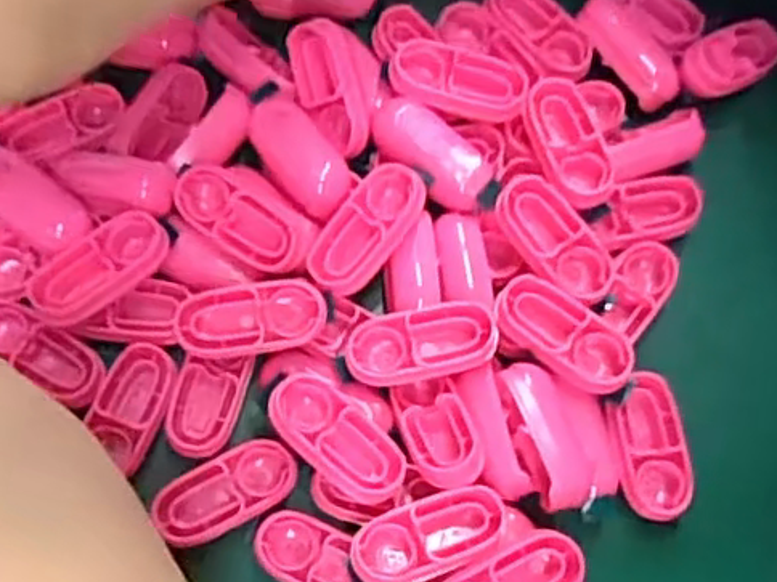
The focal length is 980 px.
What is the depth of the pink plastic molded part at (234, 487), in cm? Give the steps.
Endpoints: (158, 531), (292, 457)
Actual size: about 3.5 cm
Apparent size = sqrt((292 - 158)^2 + (531 - 457)^2) = 153 px
Depth = focal length * actual size / apparent size = 980 * 3.5 / 153 = 22.4 cm
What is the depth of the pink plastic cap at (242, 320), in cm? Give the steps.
Endpoints: (177, 333), (328, 307)
Actual size: about 3.5 cm
Apparent size = sqrt((328 - 177)^2 + (333 - 307)^2) = 153 px
Depth = focal length * actual size / apparent size = 980 * 3.5 / 153 = 22.4 cm
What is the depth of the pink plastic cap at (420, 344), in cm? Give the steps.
Endpoints: (343, 361), (497, 330)
Actual size: about 3.6 cm
Apparent size = sqrt((497 - 343)^2 + (361 - 330)^2) = 157 px
Depth = focal length * actual size / apparent size = 980 * 3.6 / 157 = 22.5 cm
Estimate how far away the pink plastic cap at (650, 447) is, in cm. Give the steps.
Endpoints: (636, 372), (668, 524)
Actual size: about 3.7 cm
Apparent size = sqrt((668 - 636)^2 + (524 - 372)^2) = 155 px
Depth = focal length * actual size / apparent size = 980 * 3.7 / 155 = 23.4 cm
